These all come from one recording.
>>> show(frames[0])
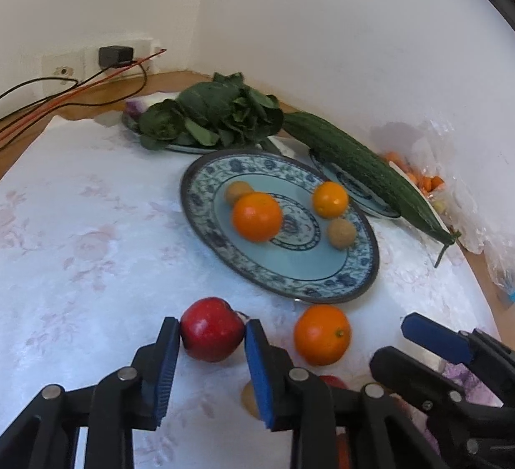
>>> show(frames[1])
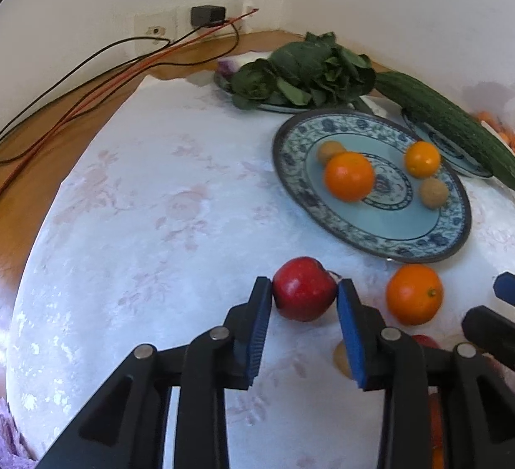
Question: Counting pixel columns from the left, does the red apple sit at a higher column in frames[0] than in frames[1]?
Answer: no

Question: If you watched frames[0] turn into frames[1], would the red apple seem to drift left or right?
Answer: right

